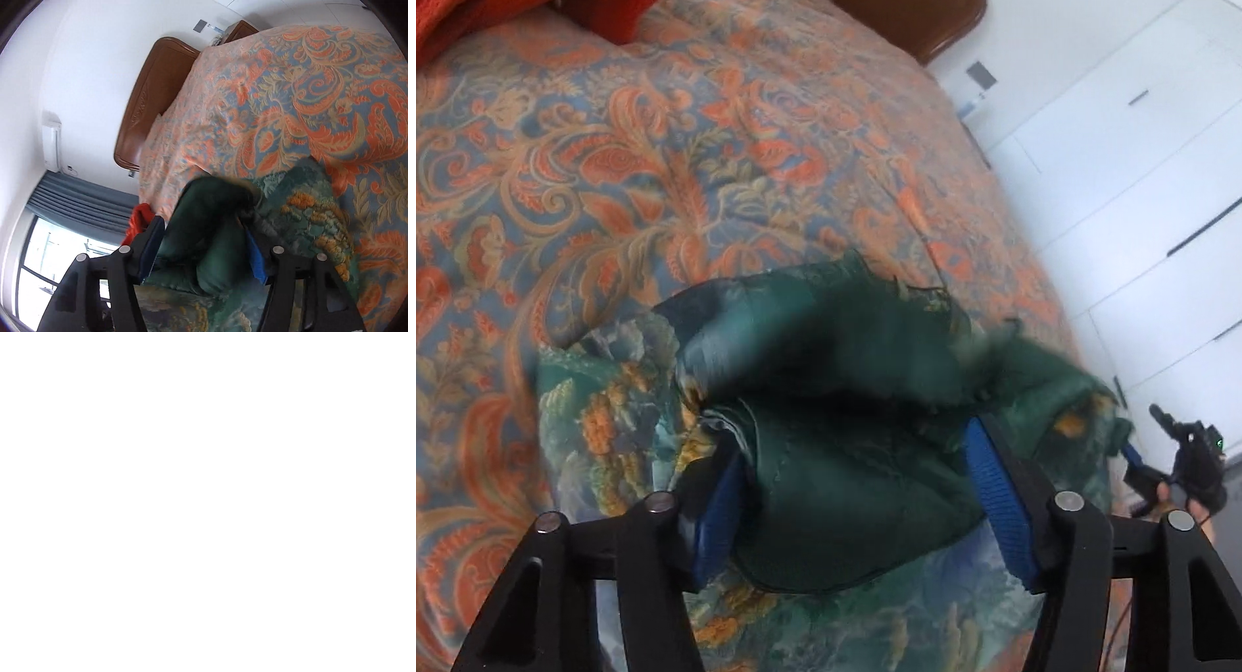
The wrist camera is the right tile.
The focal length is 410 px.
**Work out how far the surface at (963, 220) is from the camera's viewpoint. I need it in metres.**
0.743 metres.

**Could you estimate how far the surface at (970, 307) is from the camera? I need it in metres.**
0.591 metres.

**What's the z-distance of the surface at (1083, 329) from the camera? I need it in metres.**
1.488 metres.

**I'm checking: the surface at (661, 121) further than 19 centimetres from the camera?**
Yep.

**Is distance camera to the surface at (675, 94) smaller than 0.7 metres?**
Yep.

